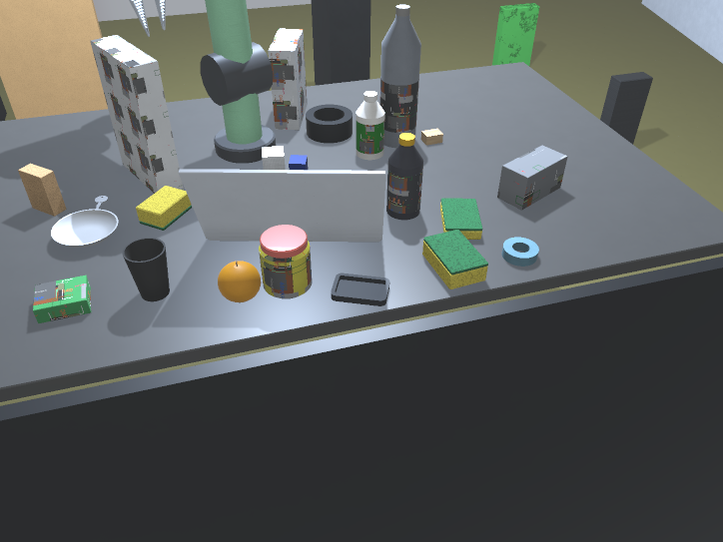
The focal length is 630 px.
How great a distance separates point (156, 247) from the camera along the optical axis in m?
1.076

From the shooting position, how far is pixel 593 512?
46.18 inches

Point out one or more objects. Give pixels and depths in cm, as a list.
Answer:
- block (431, 137): 151.8 cm
- box (42, 189): 124.7 cm

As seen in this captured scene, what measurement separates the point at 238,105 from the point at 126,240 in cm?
39.4

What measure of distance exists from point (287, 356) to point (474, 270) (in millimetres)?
501

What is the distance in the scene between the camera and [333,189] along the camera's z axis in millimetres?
1068

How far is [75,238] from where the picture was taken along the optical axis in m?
1.221

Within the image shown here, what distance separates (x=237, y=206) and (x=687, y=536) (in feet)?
3.954

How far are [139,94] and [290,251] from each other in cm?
45.9

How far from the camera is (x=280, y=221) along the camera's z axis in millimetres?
1158

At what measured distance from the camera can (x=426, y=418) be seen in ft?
2.745

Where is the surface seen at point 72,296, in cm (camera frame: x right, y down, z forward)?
(-47.6, 4.3, 104.9)

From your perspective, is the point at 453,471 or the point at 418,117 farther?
the point at 418,117

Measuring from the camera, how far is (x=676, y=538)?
1.384 m

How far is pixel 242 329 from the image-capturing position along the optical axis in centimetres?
103.2

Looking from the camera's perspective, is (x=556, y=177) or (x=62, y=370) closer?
(x=62, y=370)

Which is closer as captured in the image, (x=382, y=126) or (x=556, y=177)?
(x=556, y=177)

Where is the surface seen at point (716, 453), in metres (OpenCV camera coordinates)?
(0.658, 0.339, 1.172)
